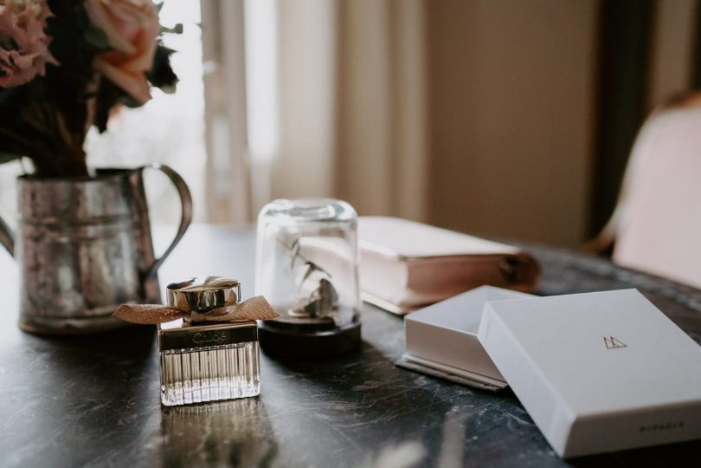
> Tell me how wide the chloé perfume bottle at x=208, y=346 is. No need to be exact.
68 mm
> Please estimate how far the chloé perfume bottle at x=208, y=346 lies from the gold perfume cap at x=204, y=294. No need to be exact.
37 mm
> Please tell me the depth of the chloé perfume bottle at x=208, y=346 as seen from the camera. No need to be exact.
695 mm
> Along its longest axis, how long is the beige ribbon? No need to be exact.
116 mm
